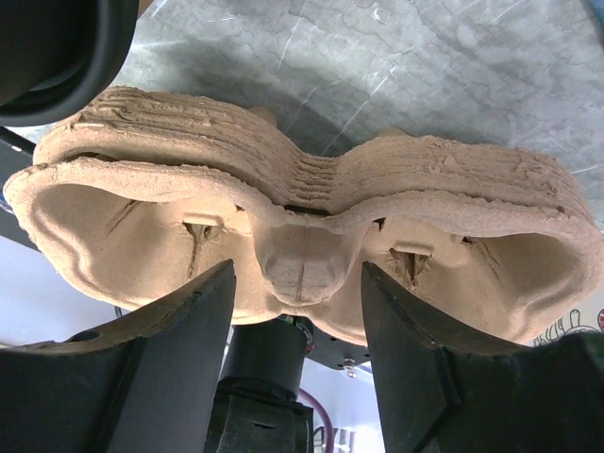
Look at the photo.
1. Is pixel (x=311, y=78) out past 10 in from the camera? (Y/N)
N
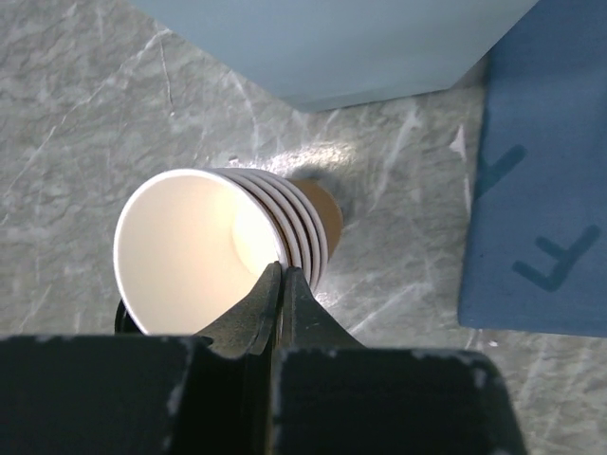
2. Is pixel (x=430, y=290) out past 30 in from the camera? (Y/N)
N
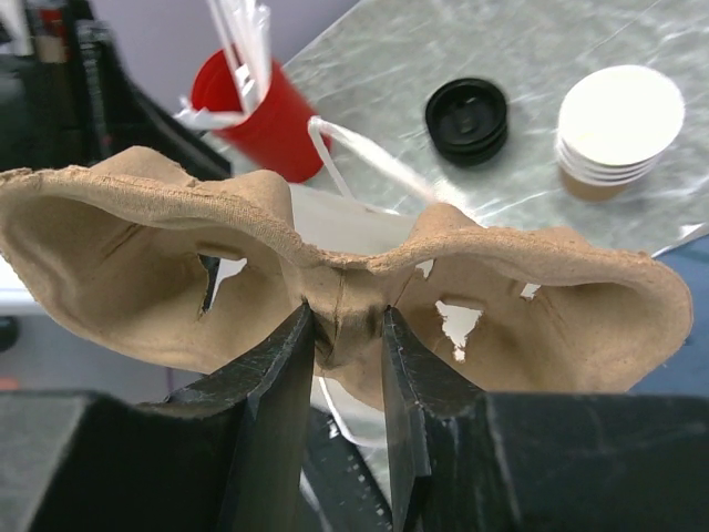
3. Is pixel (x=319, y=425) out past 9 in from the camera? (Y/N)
Y
